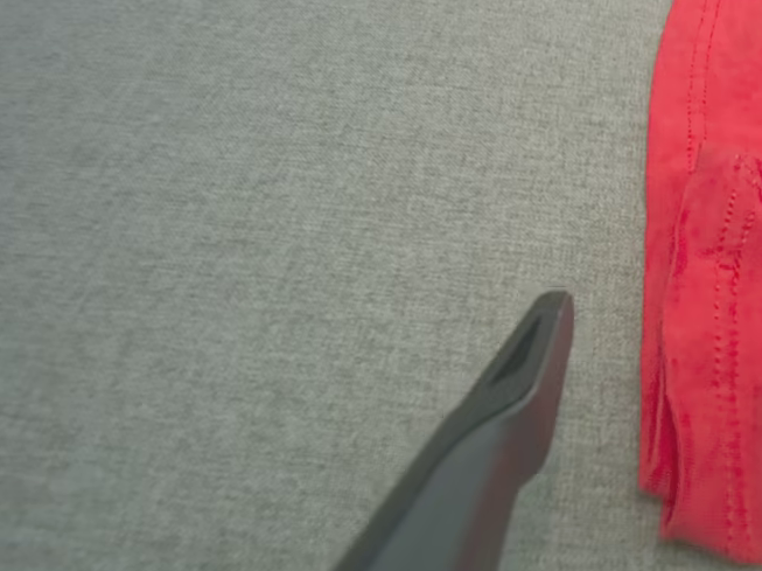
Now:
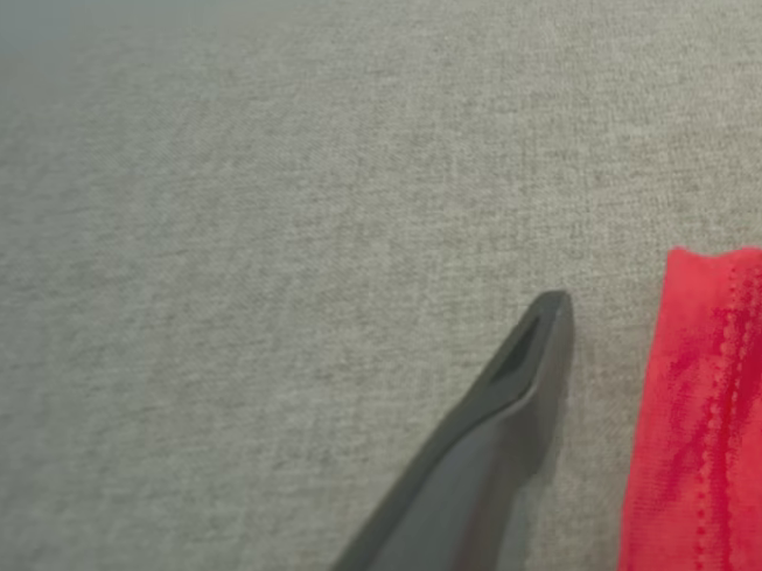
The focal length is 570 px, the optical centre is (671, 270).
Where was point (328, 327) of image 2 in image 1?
out of view
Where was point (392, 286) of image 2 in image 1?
out of view
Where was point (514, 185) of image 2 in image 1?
out of view
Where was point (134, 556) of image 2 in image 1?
out of view
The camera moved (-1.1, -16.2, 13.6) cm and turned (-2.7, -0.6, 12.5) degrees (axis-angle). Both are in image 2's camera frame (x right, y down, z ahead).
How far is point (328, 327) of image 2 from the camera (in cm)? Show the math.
In image 1: out of view, so can't triangulate
Depth by eye ~ 10.9 cm
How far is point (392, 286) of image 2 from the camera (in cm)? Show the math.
In image 1: out of view, so can't triangulate
Depth by eye ~ 11.4 cm
